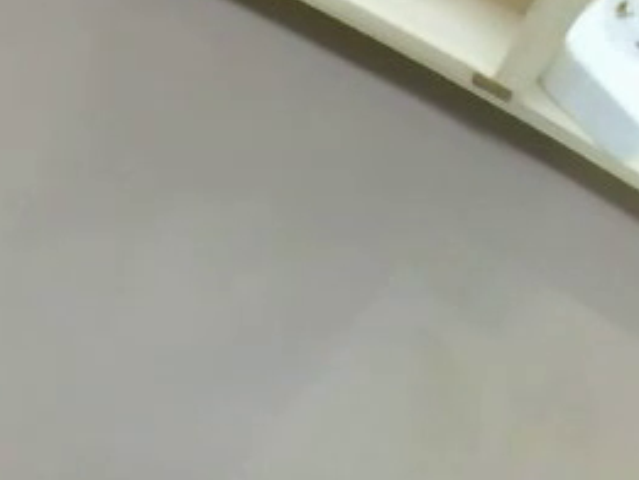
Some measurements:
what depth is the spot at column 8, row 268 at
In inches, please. Somewhere near 17.7 in.
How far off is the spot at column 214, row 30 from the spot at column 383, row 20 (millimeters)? 114 mm
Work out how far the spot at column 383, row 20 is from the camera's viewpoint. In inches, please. Around 16.7 in.
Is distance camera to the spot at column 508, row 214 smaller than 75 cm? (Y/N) Y.
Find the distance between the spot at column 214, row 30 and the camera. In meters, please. The spot at column 214, row 30 sits about 0.493 m away.
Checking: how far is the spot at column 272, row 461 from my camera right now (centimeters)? It's roughly 43.2 cm from the lens.
